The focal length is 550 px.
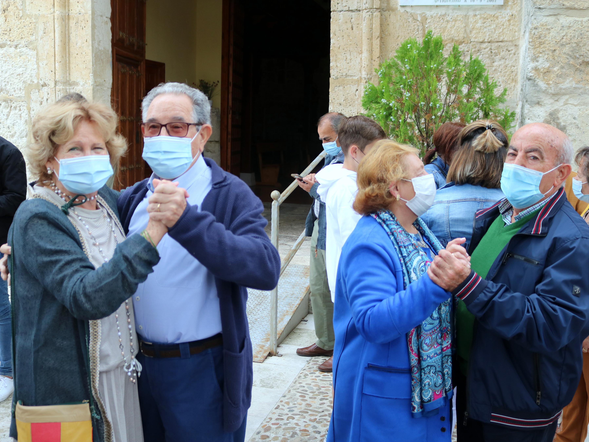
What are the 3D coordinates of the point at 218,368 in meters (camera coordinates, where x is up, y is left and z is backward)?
(-0.48, 0.25, -1.76)

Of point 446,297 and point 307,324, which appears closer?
point 446,297

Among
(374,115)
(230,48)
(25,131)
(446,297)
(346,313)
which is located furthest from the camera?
(230,48)

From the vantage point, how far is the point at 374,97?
397cm

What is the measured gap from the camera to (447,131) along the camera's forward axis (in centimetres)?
331

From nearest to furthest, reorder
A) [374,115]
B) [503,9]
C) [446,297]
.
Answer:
[446,297]
[374,115]
[503,9]

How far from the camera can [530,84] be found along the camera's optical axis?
4.27 metres

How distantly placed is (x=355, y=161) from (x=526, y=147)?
1233mm

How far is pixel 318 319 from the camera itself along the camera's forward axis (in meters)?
4.16

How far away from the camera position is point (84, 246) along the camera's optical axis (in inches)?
64.7

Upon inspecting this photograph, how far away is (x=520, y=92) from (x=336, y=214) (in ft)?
8.97

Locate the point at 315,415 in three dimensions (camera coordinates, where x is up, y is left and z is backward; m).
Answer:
(-1.17, -0.13, -3.30)

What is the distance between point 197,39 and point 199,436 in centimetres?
995

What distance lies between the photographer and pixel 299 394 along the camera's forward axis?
3585mm

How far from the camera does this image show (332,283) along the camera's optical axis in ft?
9.65

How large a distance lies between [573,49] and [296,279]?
303cm

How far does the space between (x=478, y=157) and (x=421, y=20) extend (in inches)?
116

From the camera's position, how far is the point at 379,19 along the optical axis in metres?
5.08

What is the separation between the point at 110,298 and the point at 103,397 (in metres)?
0.39

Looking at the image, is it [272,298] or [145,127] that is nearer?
[145,127]

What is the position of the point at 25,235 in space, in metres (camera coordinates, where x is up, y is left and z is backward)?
(-0.04, 0.78, -1.57)

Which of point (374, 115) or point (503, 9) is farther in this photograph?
point (503, 9)

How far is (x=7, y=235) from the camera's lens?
11.4 ft
